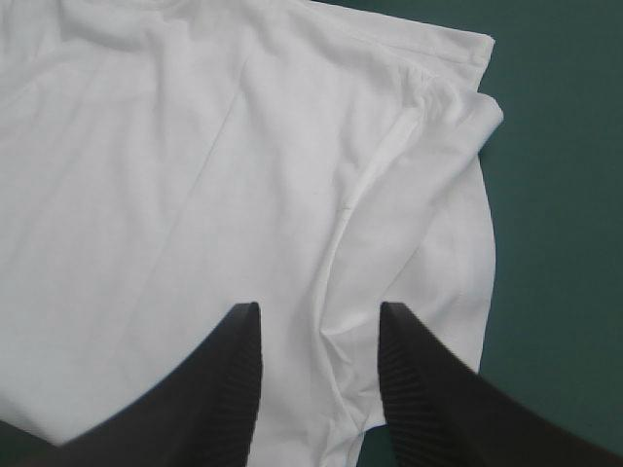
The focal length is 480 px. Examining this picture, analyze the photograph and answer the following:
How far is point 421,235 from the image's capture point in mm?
290

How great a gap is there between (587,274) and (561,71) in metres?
0.134

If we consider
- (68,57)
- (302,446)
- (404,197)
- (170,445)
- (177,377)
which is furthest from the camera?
(68,57)

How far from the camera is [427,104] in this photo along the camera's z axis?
32.0 cm

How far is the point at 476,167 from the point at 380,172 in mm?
59

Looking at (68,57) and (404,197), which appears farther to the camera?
(68,57)

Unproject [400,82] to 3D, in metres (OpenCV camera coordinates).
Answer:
(0.062, -0.088, 0.330)

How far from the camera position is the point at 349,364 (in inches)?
9.99

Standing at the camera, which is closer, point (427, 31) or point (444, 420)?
point (444, 420)

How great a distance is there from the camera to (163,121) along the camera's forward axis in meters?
0.344

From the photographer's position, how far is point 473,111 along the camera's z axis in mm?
313

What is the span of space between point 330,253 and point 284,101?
11.7 centimetres

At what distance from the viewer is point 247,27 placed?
14.23 inches

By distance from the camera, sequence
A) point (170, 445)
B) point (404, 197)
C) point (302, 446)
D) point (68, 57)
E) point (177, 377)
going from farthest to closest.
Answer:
point (68, 57) → point (404, 197) → point (302, 446) → point (177, 377) → point (170, 445)

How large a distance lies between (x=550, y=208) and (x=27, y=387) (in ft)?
1.065

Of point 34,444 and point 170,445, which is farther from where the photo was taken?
point 34,444

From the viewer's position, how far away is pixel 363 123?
32.2 cm

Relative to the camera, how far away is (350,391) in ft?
0.825

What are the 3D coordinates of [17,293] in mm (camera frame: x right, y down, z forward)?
(-188, 53, 311)

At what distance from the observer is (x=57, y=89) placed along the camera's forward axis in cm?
36.7

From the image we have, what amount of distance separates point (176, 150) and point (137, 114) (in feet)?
0.148

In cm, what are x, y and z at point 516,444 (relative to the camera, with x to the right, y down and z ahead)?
(2.7, 3.0, 6.3)

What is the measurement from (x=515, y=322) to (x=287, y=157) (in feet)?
0.555
